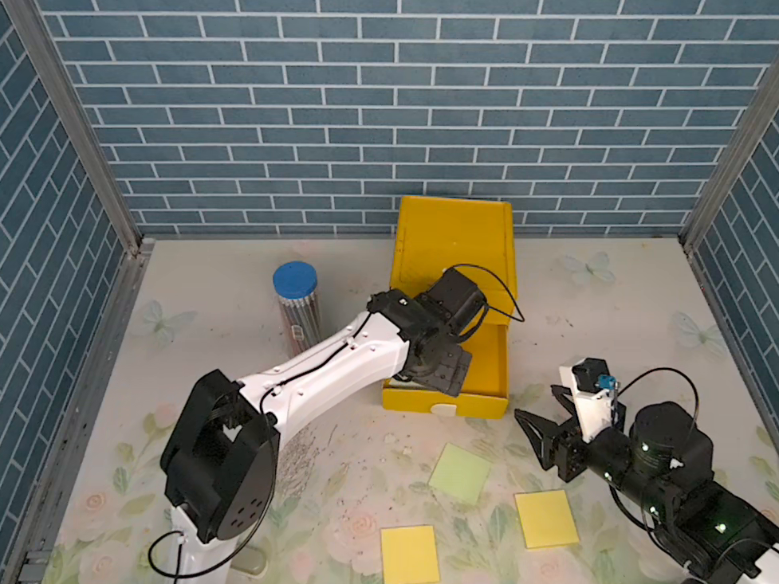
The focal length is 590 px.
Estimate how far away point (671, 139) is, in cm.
109.4
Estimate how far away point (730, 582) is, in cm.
54.2
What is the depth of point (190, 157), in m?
1.114
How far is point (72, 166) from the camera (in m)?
1.062
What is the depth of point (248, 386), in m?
0.519
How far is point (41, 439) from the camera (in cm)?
95.6
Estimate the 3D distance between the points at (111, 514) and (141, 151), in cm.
64.0
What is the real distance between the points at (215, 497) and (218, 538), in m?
0.040
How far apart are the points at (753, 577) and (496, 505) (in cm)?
40.1
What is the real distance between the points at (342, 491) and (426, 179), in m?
0.606
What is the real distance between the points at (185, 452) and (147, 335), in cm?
63.0
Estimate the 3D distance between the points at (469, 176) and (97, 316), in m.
0.778
